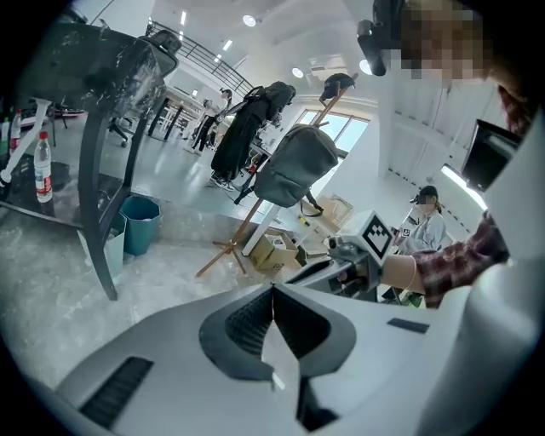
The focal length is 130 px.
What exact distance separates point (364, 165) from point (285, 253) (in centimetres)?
393.6

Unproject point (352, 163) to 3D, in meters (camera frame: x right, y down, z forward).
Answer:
(2.573, -1.787, 3.504)

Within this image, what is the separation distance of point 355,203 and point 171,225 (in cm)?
402.5

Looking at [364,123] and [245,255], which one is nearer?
[245,255]

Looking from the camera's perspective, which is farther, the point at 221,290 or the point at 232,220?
the point at 232,220

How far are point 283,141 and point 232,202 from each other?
1012mm

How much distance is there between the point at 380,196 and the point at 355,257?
4.001 m

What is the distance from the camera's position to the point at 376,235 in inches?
6.96

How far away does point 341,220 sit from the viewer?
3.451m

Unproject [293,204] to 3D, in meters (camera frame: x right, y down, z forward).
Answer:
(0.133, -0.095, 0.786)

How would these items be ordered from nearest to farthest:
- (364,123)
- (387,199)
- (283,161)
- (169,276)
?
1. (283,161)
2. (169,276)
3. (387,199)
4. (364,123)

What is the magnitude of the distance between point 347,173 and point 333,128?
8.368 ft

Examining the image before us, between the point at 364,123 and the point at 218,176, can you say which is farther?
the point at 364,123

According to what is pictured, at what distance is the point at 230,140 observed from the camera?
134.6 centimetres

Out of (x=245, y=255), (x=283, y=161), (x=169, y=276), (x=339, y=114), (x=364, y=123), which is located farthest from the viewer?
(x=339, y=114)

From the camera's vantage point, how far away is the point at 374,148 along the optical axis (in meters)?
3.101

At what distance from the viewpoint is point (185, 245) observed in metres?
0.880

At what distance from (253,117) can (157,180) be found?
1.182 meters

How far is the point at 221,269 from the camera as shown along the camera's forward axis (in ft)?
3.051

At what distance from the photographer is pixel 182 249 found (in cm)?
83.1

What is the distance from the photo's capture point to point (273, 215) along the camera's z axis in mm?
1105

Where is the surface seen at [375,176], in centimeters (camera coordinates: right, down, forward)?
(299.7, -126.4, 304.9)

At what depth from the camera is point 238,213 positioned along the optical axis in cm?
121.1
